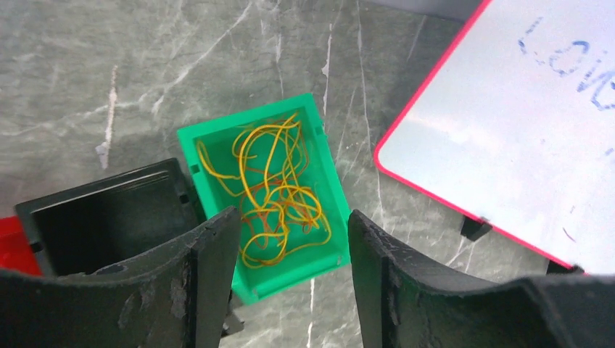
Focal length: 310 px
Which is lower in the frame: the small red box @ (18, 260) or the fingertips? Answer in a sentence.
In the frame, the small red box @ (18, 260) appears lower than the fingertips.
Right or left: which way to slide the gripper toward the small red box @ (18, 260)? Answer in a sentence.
Pretty sure it's left.
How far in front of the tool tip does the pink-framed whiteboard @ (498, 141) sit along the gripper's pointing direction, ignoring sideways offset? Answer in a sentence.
It's 155 millimetres.
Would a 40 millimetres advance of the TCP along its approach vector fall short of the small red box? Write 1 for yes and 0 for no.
0
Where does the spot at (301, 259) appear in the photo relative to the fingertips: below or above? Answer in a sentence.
In the photo, the spot at (301, 259) is below the fingertips.
